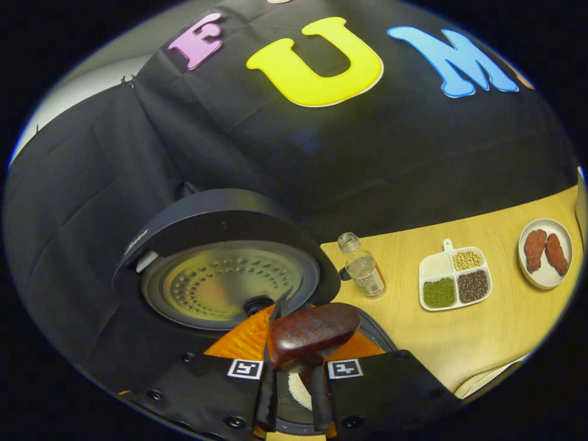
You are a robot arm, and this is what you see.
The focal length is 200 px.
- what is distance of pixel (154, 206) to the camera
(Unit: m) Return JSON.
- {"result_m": 0.648}
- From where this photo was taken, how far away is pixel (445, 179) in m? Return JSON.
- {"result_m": 0.467}
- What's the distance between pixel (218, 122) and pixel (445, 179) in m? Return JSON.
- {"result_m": 0.809}
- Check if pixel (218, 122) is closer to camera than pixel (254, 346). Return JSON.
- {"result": false}
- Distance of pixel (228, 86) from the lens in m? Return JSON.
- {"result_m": 0.505}
